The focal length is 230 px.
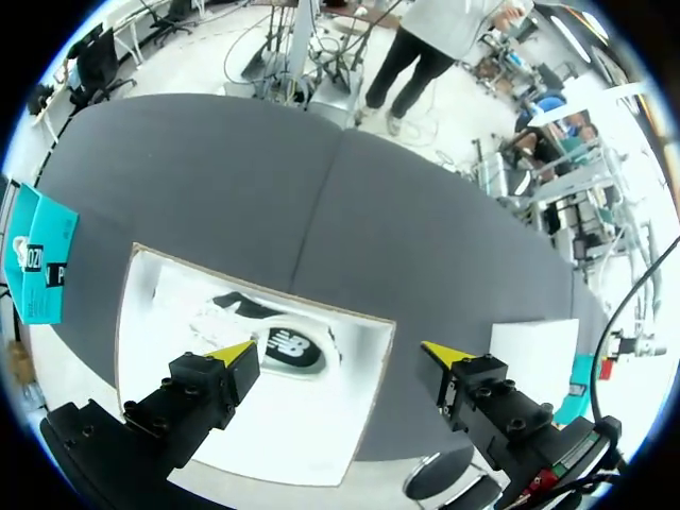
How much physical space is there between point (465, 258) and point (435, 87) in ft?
7.607

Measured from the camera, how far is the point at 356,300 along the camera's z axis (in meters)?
0.375

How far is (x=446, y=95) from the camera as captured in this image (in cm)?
171.0

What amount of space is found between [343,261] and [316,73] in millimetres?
1290

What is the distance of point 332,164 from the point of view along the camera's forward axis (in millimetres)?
403

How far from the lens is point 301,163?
0.389 metres

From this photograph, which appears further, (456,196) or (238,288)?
(456,196)

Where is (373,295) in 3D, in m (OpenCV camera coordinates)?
(0.055, 0.059, 0.383)

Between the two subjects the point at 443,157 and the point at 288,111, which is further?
the point at 443,157

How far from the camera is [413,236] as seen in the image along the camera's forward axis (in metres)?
0.421

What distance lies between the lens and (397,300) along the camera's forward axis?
393mm

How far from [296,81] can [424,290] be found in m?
1.223

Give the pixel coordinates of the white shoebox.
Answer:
[160,372]

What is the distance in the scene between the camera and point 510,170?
1.234 meters

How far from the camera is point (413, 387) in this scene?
0.376 m

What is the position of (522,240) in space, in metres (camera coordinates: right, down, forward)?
(0.558, -0.065, 0.526)

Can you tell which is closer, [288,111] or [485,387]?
[485,387]

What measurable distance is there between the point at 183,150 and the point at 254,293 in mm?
355
